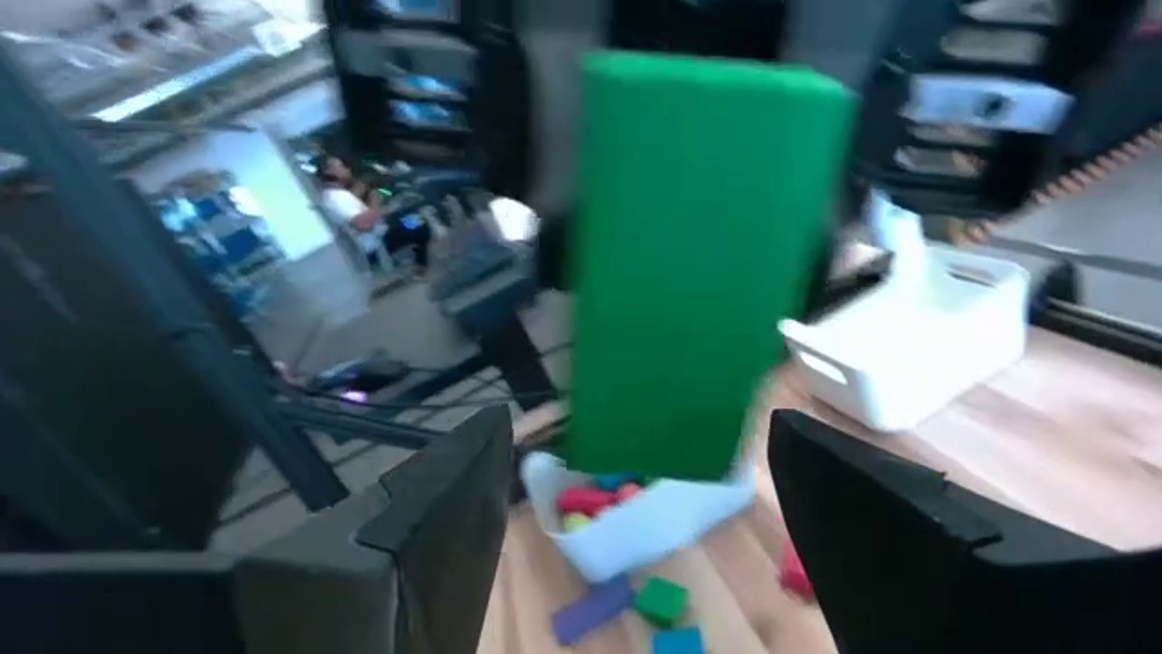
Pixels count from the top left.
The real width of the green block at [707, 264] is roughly 3.3cm.
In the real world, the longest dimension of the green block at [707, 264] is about 6.2cm.
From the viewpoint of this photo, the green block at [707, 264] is 8.0cm away.
